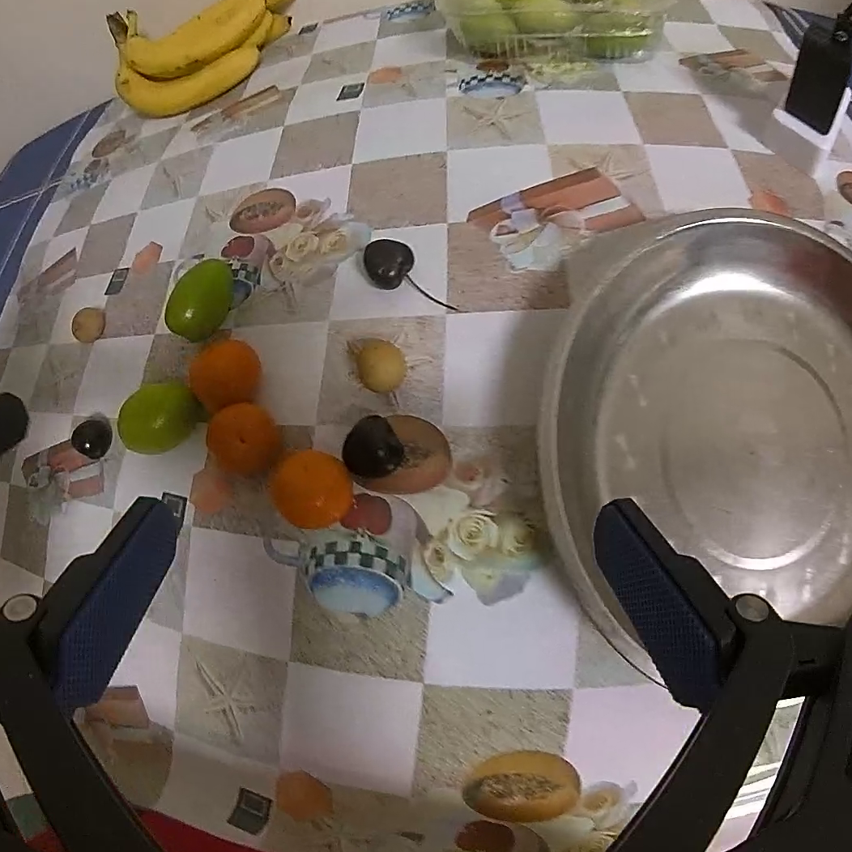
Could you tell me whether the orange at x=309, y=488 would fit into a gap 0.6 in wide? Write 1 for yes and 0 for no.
0
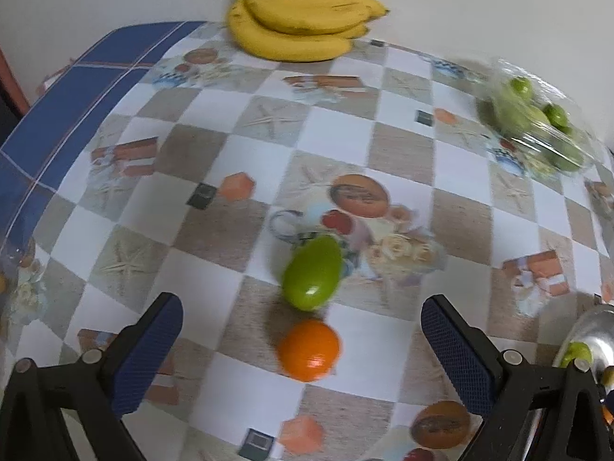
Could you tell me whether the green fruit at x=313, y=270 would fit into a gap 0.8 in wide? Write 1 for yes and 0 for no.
0
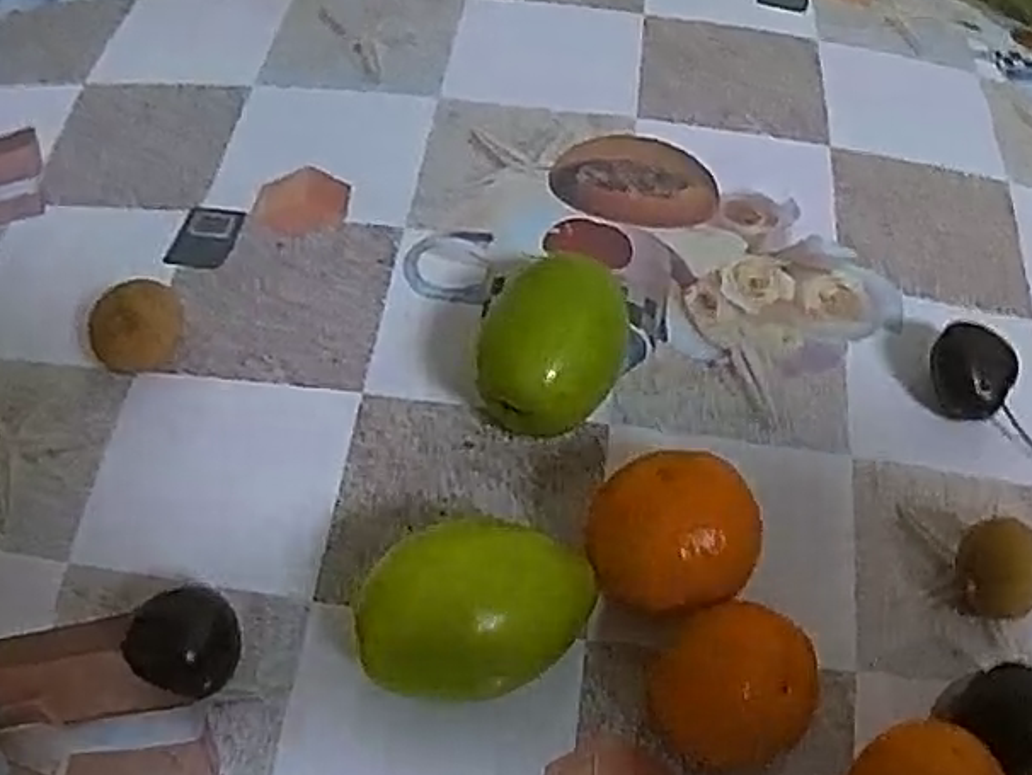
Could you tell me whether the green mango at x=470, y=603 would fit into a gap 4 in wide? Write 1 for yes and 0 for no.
1
